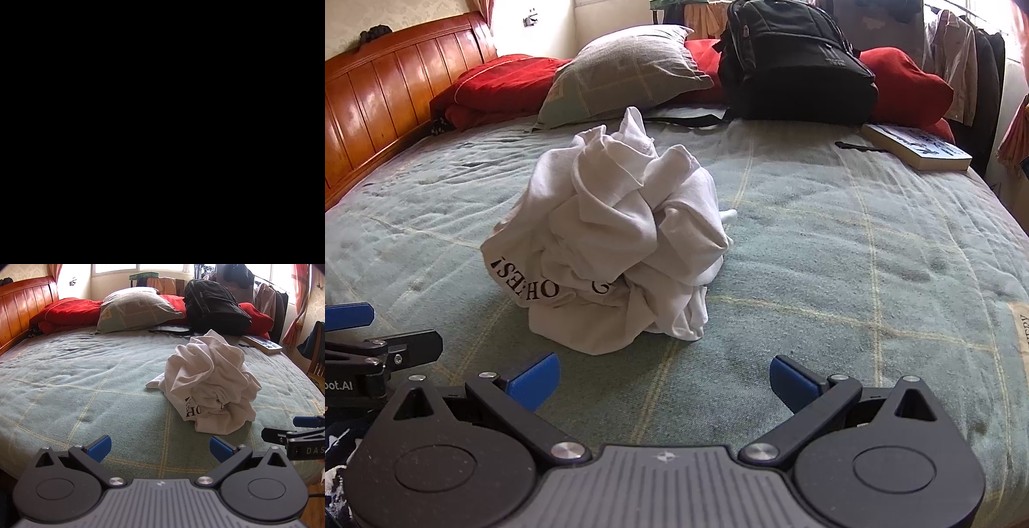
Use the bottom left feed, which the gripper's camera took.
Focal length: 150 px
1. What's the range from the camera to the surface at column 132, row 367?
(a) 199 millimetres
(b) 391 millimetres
(b) 391 millimetres
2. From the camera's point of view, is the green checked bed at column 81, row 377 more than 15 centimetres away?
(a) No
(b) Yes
(b) Yes
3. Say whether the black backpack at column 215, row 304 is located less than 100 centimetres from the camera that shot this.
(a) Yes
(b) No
(a) Yes
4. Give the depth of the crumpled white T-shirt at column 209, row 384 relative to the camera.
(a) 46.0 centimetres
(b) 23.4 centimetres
(b) 23.4 centimetres
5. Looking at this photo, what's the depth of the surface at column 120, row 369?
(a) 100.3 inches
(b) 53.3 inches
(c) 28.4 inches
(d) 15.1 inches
(d) 15.1 inches
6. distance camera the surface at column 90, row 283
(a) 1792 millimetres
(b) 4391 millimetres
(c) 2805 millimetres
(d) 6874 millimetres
(a) 1792 millimetres
